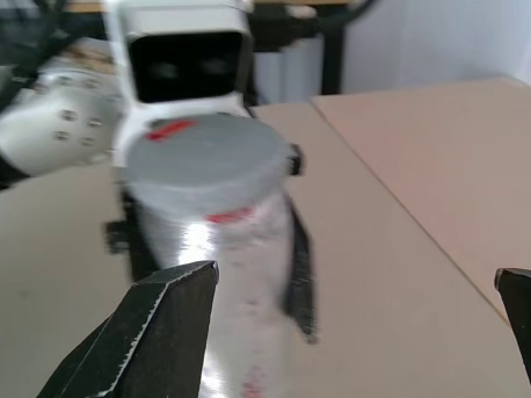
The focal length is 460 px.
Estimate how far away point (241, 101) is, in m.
0.189
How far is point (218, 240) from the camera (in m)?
0.134
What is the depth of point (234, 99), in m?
0.184
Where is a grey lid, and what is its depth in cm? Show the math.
Location: (199, 166)
Opposite edges: (123, 177), (290, 154)
Apparent span = √((290 − 123)² + (177 − 154)²) = 169 px
Physical span ≈ 4.9 cm
Depth = focal length × physical span ÷ apparent span = 460 × 4.9 ÷ 169 = 13.3 cm
